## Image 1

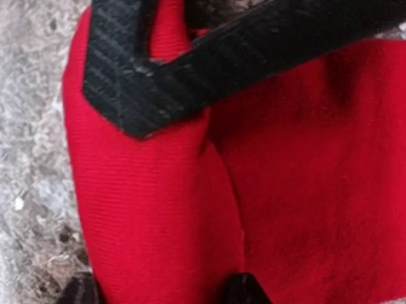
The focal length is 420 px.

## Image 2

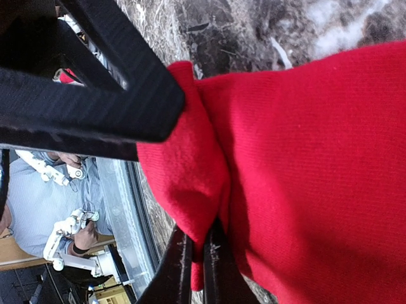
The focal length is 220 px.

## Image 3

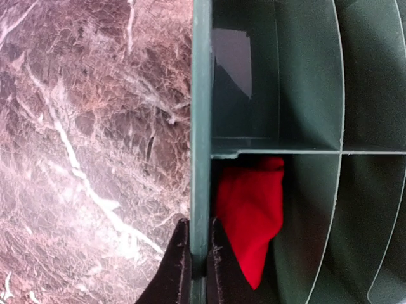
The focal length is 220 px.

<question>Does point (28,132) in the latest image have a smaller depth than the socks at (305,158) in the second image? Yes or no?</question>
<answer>No</answer>
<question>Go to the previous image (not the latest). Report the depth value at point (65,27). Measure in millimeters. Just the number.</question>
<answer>76</answer>
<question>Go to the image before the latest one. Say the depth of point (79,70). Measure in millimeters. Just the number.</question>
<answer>75</answer>
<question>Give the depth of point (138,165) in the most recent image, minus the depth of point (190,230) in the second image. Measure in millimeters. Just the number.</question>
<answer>73</answer>
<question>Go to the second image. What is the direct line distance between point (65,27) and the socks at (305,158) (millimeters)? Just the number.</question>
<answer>109</answer>
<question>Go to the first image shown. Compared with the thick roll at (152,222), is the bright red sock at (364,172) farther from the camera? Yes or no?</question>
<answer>Yes</answer>
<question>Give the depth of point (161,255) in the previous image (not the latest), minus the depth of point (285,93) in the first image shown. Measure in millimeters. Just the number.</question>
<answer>99</answer>
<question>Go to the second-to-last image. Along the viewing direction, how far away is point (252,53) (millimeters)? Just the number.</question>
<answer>62</answer>
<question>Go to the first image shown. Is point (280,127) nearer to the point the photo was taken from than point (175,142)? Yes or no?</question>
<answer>No</answer>
